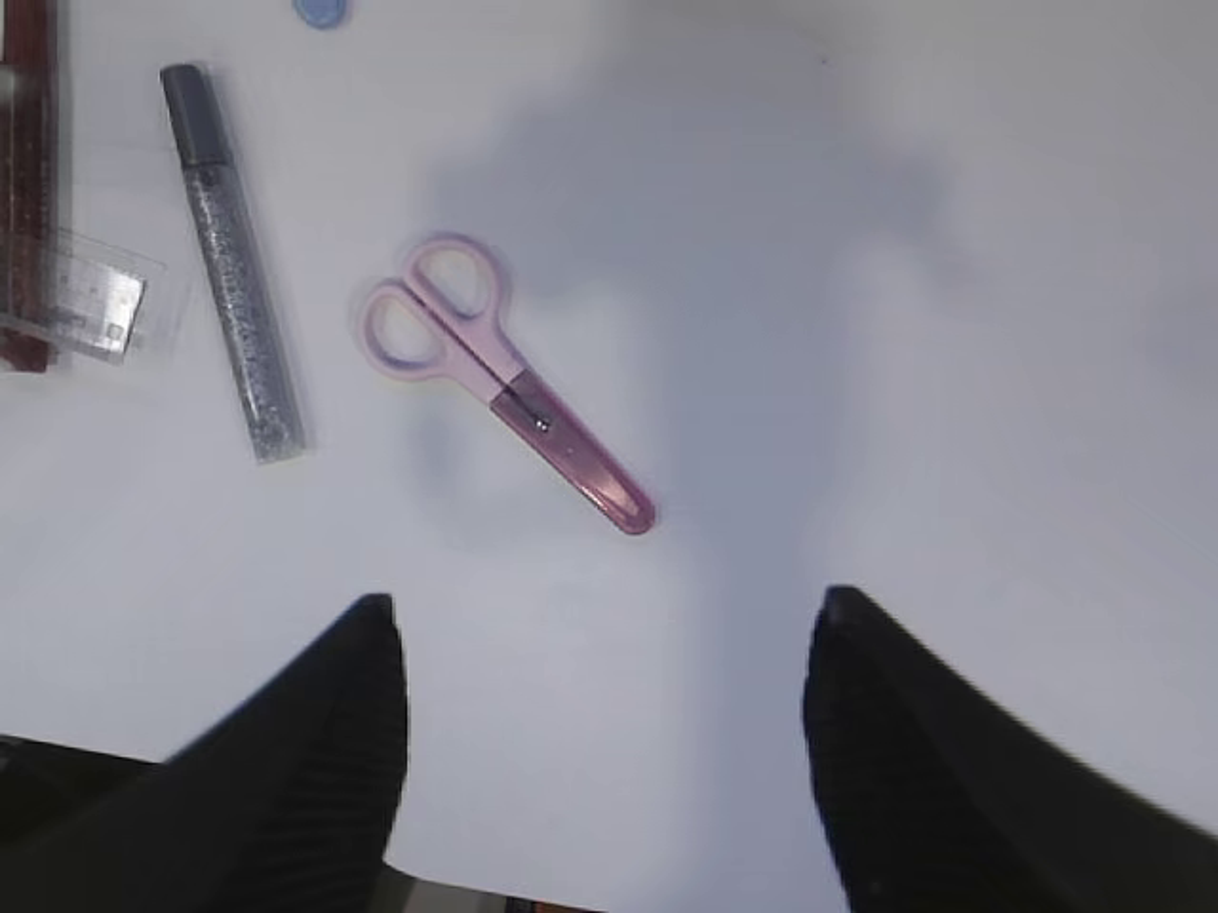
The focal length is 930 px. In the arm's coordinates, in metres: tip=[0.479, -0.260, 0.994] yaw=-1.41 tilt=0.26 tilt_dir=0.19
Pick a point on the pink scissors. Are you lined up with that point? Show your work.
Pink scissors: at (505, 381)
Where the gripper would land: (597, 399)
Gap right in the picture ≈ -0.031 m
Gap up in the picture ≈ 0.006 m
Picture right, in the arm's axes = (cos(yaw), sin(yaw)) = (cos(-1.41), sin(-1.41)) = (0.160, -0.987)
Picture up, in the arm's axes = (-sin(yaw), cos(yaw)) = (0.987, 0.160)
Move = gap right × picture right + gap up × picture up = -0.031 × (0.160, -0.987) + 0.006 × (0.987, 0.160) = (0.001, 0.032) m
Goal = tip + move = (0.479, -0.260) + (0.001, 0.032) = (0.480, -0.228) m
Distance to move = √(0.001² + 0.032²) = 0.032 m
Lined up (within 0.02 m)? 0.032 ≥ 0.02, so no
